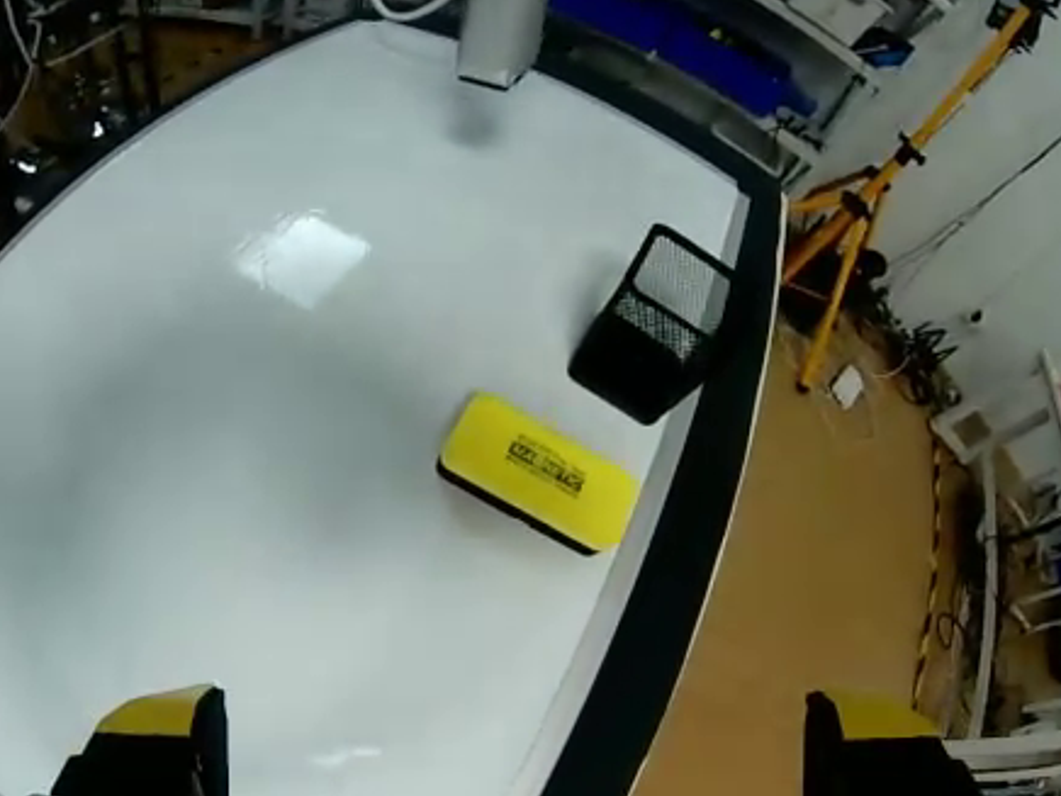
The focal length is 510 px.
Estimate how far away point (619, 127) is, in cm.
49.8
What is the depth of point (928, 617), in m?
1.44
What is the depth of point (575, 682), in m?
0.27
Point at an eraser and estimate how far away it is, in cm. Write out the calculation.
Location: (541, 468)
Edges: (450, 424), (627, 523)
Size in pixels = √((627 - 450)² + (523 - 424)²) = 203 px
Physical size ≈ 11.2 cm
Depth = focal length × physical size / size in pixels = 510 × 11.2 / 203 = 28.1 cm
